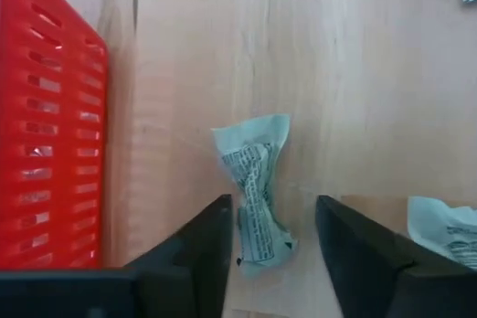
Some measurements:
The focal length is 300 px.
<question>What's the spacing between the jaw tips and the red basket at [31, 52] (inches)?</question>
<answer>3.6 in.</answer>
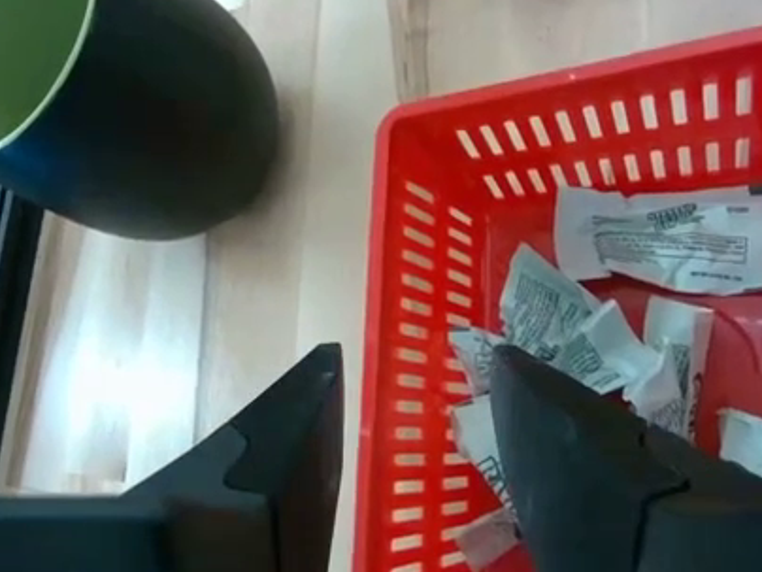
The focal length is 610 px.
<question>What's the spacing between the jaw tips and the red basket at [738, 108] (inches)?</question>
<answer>4.3 in.</answer>
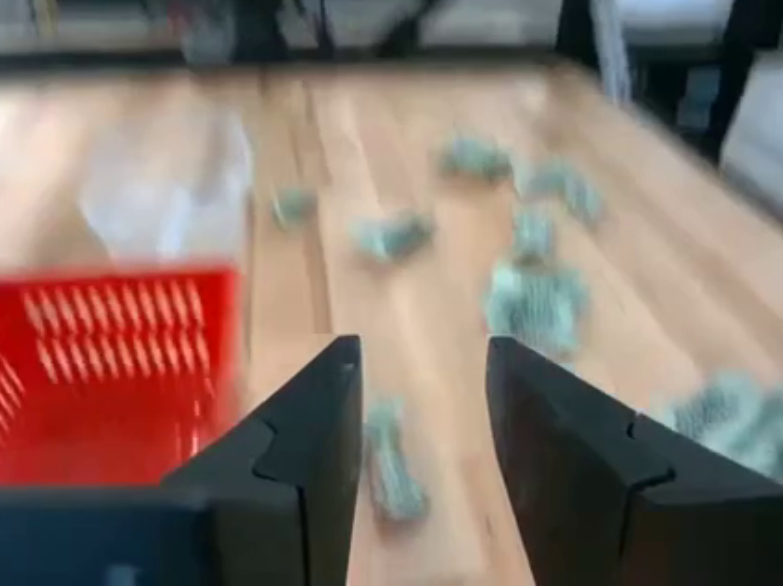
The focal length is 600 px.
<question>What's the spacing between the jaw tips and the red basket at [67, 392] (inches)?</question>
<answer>8.1 in.</answer>
